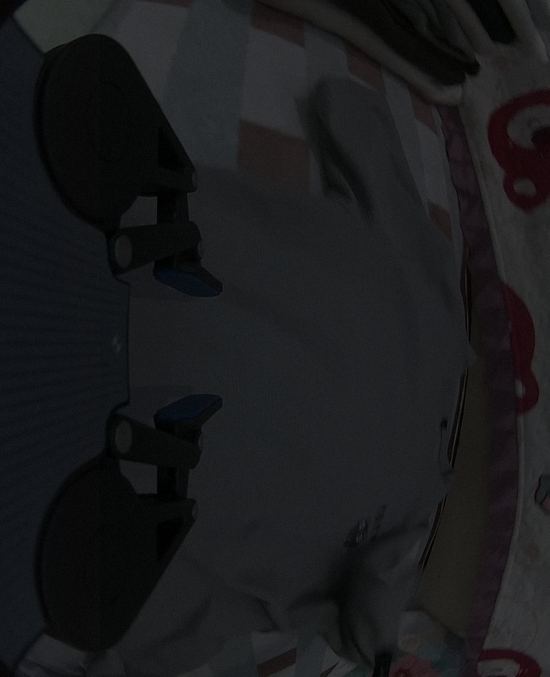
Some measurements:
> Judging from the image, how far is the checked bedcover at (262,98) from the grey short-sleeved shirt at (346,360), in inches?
The real-world distance between the checked bedcover at (262,98) and the grey short-sleeved shirt at (346,360) is approximately 9.5 in.
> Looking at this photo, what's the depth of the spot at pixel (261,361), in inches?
The camera depth at the spot at pixel (261,361) is 8.6 in.
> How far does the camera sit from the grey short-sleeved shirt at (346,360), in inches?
The grey short-sleeved shirt at (346,360) is at a depth of 10.5 in.
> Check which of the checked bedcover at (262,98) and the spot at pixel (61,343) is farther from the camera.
Of the pair the checked bedcover at (262,98) and the spot at pixel (61,343), the one farther out is the checked bedcover at (262,98).
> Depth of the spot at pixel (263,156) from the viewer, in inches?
From the viewpoint of this photo, the spot at pixel (263,156) is 8.6 in away.
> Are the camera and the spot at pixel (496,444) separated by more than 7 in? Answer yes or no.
yes
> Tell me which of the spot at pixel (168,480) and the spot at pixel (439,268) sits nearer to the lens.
Out of the spot at pixel (168,480) and the spot at pixel (439,268), closest to the camera is the spot at pixel (168,480).
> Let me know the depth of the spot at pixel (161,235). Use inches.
The picture puts the spot at pixel (161,235) at a depth of 2.9 in.
